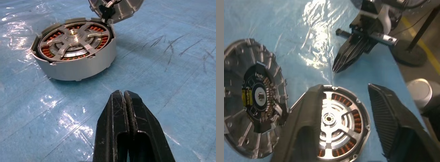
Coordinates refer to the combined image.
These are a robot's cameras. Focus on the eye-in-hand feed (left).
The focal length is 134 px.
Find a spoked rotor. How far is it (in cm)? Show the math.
Location: (73, 40)
Edge pixels: (38, 48), (109, 34)
Apparent size = sqrt((109 - 38)**2 + (48 - 34)**2) = 72 px
Physical size ~ 8.1 cm
Distance from the camera = focal length * physical size / apparent size = 134 * 8.1 / 72 = 15.1 cm
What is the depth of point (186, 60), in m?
0.156
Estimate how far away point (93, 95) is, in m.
0.135
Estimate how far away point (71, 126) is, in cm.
11.5
